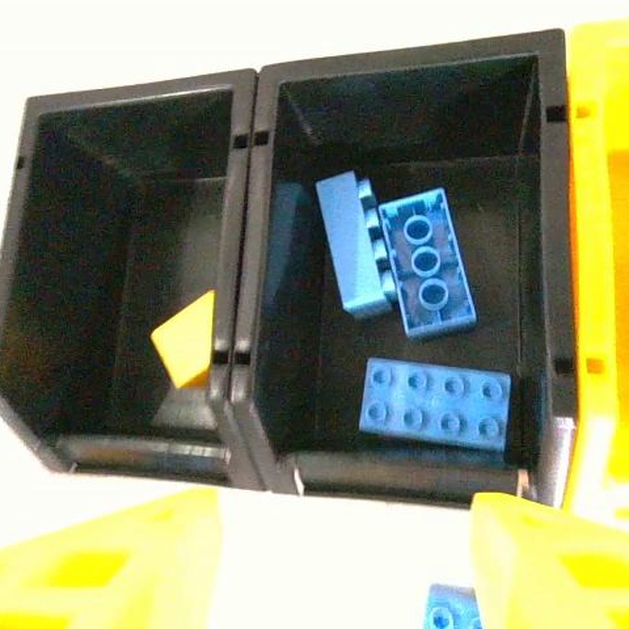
Which way should the gripper move sideways to get away from the yellow lego at (x=186, y=338), left or right?
right
Will the fingertips stop short of the yellow lego at (x=186, y=338) if the gripper is pushed forward 8cm? True or false?
true
